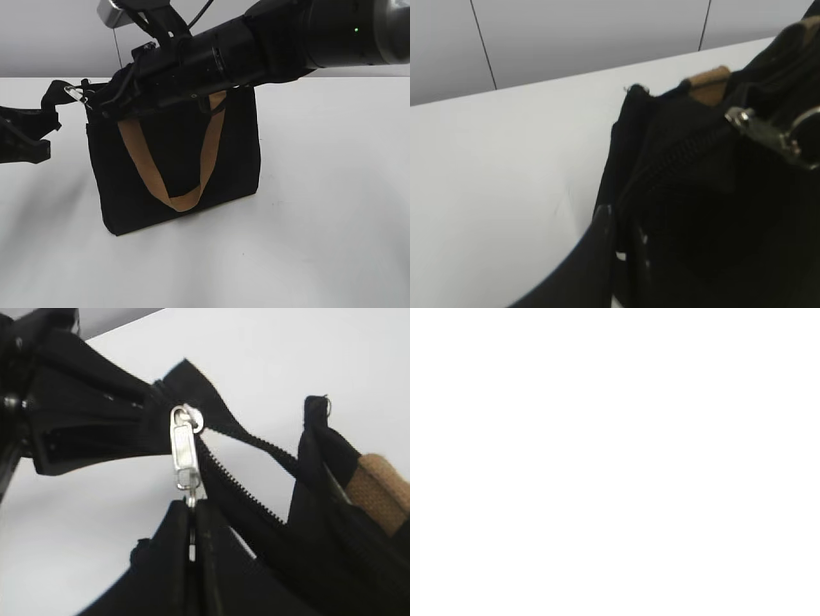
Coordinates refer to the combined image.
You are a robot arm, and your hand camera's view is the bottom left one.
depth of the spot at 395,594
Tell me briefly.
Around 10.9cm.
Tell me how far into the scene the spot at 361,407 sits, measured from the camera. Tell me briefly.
Maybe 35.4cm.
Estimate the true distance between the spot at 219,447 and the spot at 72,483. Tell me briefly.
~16.4cm
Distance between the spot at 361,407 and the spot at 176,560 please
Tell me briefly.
I get 32.4cm.
